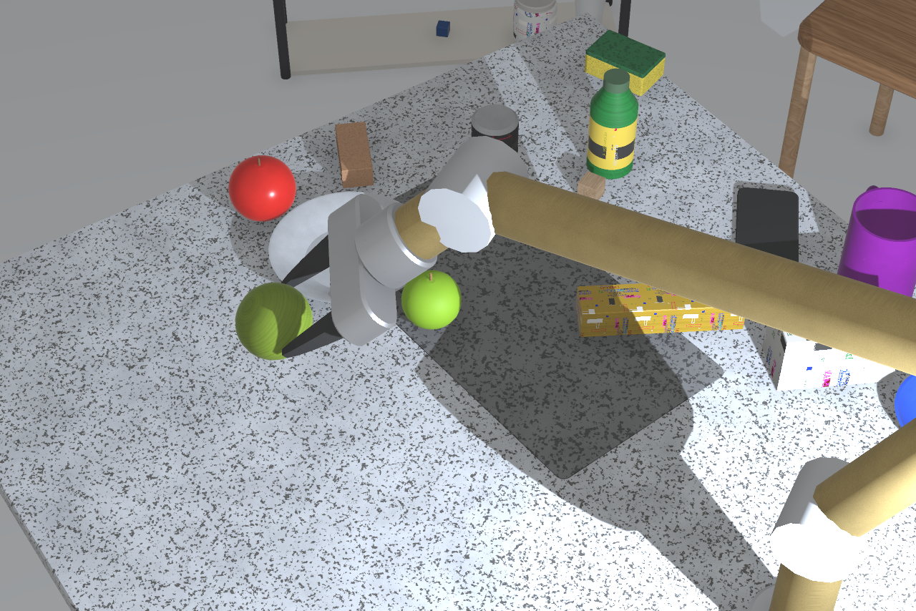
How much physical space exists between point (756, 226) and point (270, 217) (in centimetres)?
55.8

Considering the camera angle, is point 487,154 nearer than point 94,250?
Yes

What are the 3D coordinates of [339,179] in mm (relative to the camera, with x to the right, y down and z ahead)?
(-141, -150, 1932)

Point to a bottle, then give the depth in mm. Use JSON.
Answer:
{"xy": [612, 126], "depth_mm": 1873}

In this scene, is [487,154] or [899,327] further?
[487,154]

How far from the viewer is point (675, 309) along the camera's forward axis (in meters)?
1.73

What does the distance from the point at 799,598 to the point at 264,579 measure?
500 mm

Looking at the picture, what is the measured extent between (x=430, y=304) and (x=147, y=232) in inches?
14.67

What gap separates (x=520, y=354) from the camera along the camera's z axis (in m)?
1.74

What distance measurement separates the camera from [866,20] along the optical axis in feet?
8.50

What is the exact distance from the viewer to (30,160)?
3.06 m

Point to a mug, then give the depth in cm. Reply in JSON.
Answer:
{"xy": [879, 252], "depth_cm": 171.3}

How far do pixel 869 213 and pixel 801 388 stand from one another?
22.1 cm

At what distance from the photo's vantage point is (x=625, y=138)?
188.9cm

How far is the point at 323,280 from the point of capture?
1.81 meters

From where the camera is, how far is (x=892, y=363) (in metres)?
1.19

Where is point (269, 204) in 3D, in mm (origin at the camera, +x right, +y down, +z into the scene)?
(-214, -115, 1839)

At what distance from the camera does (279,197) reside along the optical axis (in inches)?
72.47

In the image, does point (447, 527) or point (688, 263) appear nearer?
point (688, 263)
